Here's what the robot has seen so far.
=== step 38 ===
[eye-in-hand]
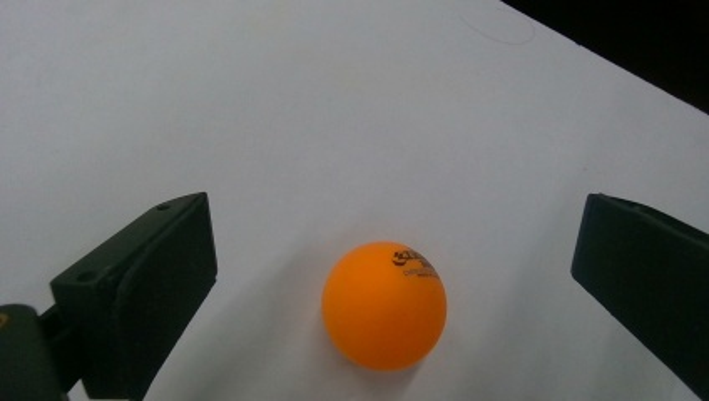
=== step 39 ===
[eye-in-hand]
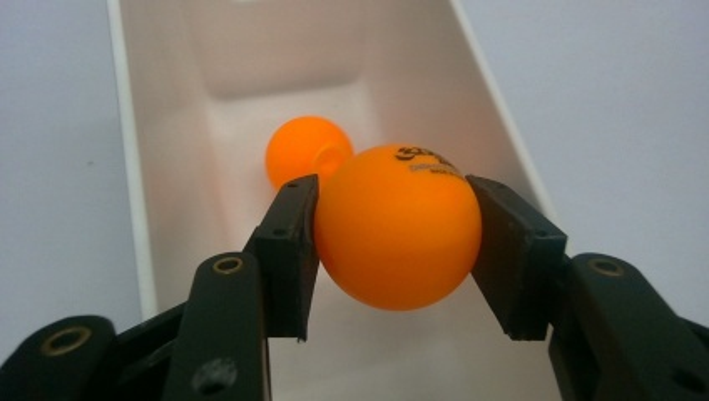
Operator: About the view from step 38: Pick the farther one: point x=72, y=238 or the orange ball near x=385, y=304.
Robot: Point x=72, y=238
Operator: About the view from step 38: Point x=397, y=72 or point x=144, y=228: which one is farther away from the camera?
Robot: Point x=397, y=72
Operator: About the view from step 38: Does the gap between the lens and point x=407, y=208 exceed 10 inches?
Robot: No
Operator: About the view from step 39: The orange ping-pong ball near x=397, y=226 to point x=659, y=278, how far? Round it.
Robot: 8 inches
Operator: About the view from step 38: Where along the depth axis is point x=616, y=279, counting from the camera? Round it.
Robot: 3 inches
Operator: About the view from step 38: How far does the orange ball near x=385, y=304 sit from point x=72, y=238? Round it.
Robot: 5 inches
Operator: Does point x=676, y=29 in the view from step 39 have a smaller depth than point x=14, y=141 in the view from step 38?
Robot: No
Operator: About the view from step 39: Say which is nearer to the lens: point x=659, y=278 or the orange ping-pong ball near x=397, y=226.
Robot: The orange ping-pong ball near x=397, y=226
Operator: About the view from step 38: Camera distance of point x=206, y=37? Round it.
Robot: 7 inches
